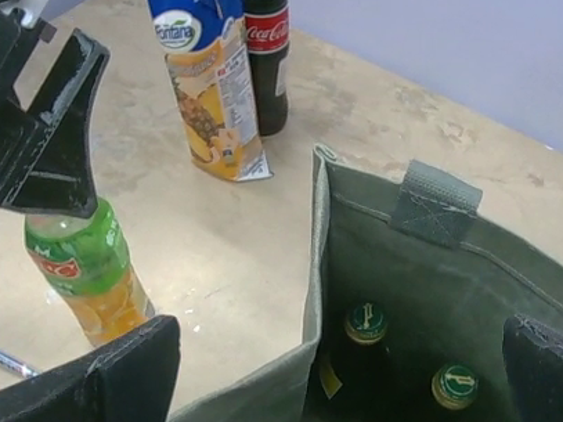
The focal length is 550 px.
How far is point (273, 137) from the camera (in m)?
0.690
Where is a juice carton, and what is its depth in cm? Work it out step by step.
Position in the image: (209, 68)
Edges: (167, 73), (246, 58)
Size in the image = sqrt((246 - 167)^2 + (73 - 58)^2) = 80 px
Real size: about 7.8 cm
Distance from the camera = focal length * real size / size in the image = 550 * 7.8 / 80 = 53.6 cm
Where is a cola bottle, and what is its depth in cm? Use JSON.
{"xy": [263, 33], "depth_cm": 56.3}
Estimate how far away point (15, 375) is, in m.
0.498
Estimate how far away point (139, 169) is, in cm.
64.2
